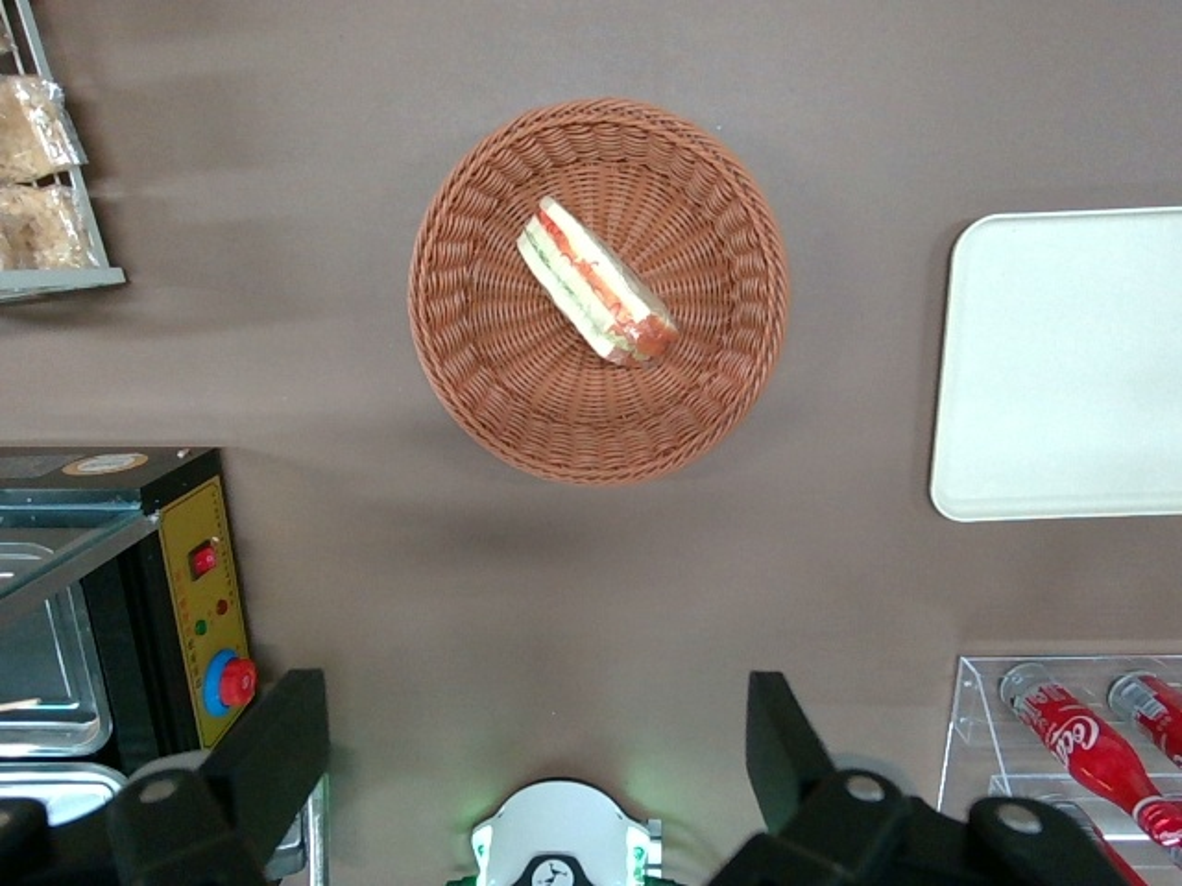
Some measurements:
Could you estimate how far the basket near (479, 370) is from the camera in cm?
61 centimetres
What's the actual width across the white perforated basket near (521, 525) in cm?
no white perforated basket visible
